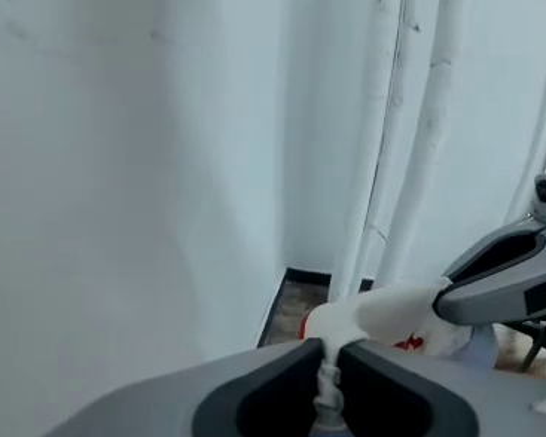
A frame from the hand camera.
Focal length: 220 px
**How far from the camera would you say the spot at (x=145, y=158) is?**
261 millimetres

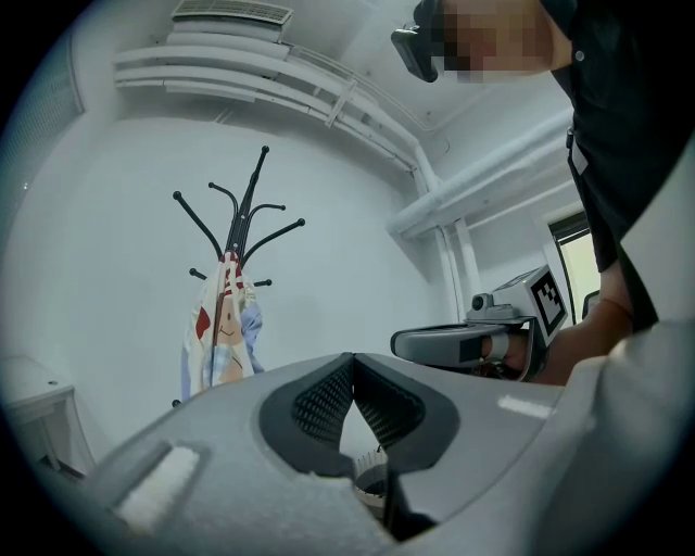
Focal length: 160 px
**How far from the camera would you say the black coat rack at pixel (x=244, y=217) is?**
420 millimetres

